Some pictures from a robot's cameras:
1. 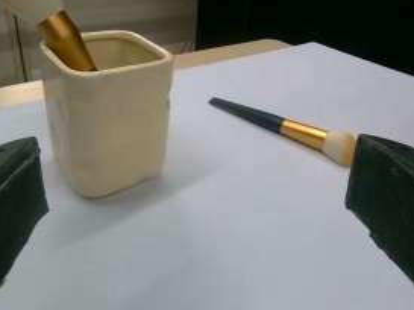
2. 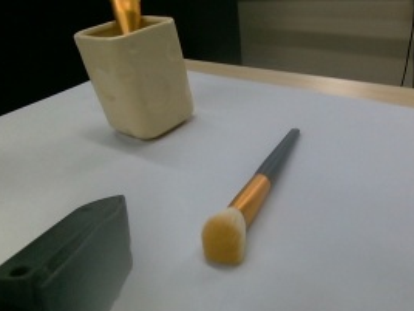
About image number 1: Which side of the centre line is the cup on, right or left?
left

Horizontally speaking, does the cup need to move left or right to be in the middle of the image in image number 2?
right

